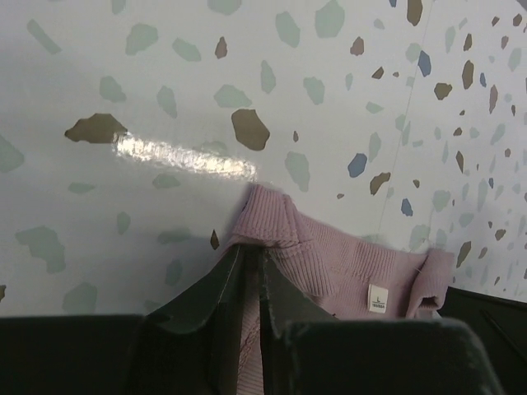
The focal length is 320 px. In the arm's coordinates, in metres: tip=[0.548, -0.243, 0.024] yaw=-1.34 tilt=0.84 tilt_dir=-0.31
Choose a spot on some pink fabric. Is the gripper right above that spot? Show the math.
Pink fabric: pixel (330, 263)
Spot straight below the gripper: (250, 252)
Error right in the image: about 0.055 m
Error up in the image: about -0.018 m
Image right, in the arm's axes = (cos(yaw), sin(yaw)) = (cos(-1.34), sin(-1.34)) = (0.229, -0.973)
Image up, in the arm's axes = (-sin(yaw), cos(yaw)) = (0.973, 0.229)
Move = error right * image right + error up * image up = 0.055 * (0.229, -0.973) + (-0.018) * (0.973, 0.229) = (-0.005, -0.058) m
Target = tip + move = (0.548, -0.243) + (-0.005, -0.058) = (0.543, -0.301) m
Distance to move = sqrt((-0.005)^2 + (-0.058)^2) = 0.058 m
Lined up (within 0.02 m)? 0.058 >= 0.02, so no
